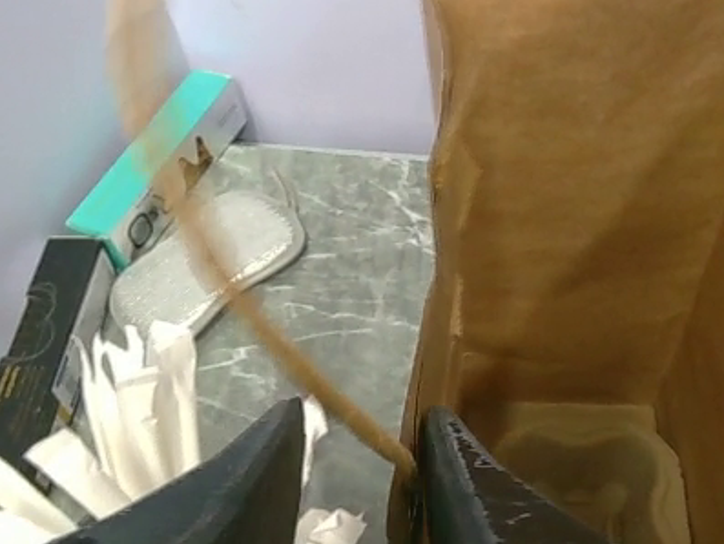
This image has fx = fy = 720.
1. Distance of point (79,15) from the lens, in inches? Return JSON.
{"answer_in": 20.6}
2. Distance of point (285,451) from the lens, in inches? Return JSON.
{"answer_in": 5.0}
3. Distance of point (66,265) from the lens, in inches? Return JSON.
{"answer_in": 20.4}
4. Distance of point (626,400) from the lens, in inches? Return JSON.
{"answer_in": 16.1}
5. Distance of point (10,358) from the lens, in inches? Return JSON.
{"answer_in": 18.6}
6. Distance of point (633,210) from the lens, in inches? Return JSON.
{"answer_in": 11.6}
